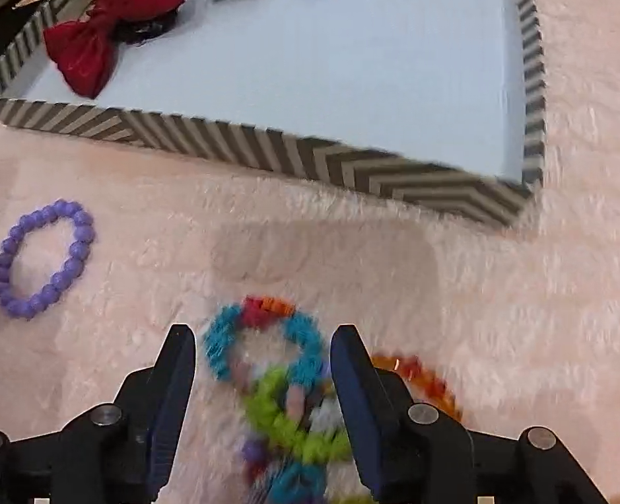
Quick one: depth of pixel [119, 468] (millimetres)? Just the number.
64
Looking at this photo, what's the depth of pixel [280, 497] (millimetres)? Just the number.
124
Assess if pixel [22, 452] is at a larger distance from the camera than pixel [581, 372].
no
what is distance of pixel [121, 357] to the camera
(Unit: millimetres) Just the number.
160
